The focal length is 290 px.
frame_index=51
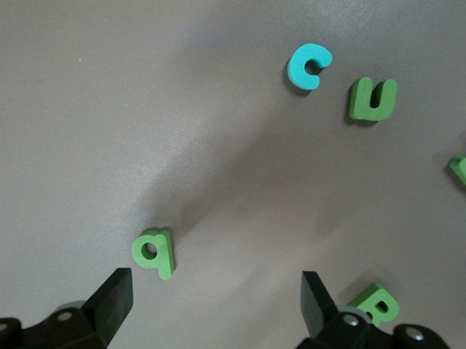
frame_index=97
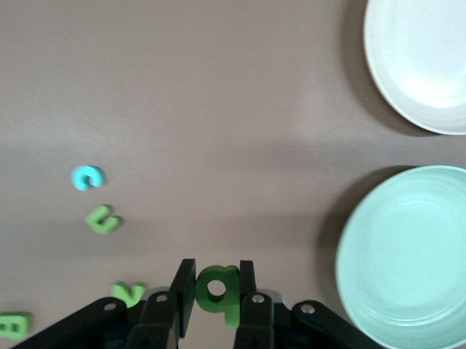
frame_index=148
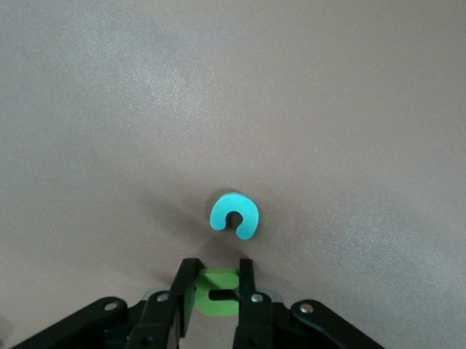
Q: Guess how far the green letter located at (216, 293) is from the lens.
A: About 6.2 in
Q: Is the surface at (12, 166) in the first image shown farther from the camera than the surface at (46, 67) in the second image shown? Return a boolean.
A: False
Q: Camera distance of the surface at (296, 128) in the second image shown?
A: About 11.6 in
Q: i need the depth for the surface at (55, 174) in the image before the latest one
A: About 11.0 in
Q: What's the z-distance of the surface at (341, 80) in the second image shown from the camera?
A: About 11.6 in
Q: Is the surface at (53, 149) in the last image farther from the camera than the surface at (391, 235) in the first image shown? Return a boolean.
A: False
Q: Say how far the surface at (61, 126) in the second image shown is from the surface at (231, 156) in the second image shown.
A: About 6.6 in
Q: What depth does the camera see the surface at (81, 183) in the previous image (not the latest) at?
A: About 10.8 in
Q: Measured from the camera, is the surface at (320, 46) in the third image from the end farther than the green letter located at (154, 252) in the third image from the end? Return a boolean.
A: False
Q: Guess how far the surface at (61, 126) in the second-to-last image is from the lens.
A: About 10.9 in
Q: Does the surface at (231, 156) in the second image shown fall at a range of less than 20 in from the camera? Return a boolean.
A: True
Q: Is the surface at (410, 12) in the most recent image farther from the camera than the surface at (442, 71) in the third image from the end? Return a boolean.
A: False
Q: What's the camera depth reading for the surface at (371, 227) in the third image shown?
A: About 6.1 in
